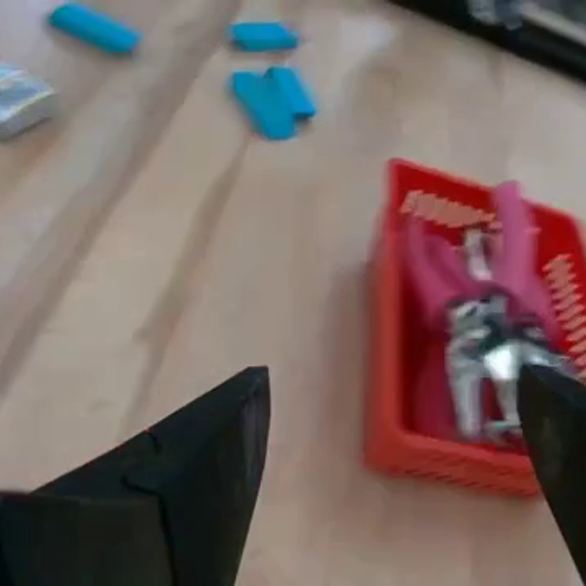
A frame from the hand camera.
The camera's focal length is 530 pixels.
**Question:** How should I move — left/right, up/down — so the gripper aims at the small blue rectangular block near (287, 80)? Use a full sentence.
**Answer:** The lateral and vertical move bringing the gripper in line with the small blue rectangular block near (287, 80) is 49 millimetres to the left and 67 millimetres up.

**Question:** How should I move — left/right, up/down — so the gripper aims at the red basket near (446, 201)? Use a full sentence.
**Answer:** The lateral and vertical move bringing the gripper in line with the red basket near (446, 201) is 43 millimetres to the right and 6 millimetres up.

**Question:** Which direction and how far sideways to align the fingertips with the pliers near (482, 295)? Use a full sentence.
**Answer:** Centering the tool tip on the pliers near (482, 295) calls for a sideways translation of 46 millimetres to the right.

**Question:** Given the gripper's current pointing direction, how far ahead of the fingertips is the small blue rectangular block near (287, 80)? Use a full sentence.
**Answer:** To be level with the small blue rectangular block near (287, 80), the gripper must still advance 295 millimetres.

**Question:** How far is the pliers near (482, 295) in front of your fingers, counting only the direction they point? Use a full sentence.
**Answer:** The remaining forward travel before the fingers are even with the pliers near (482, 295) is 102 millimetres.

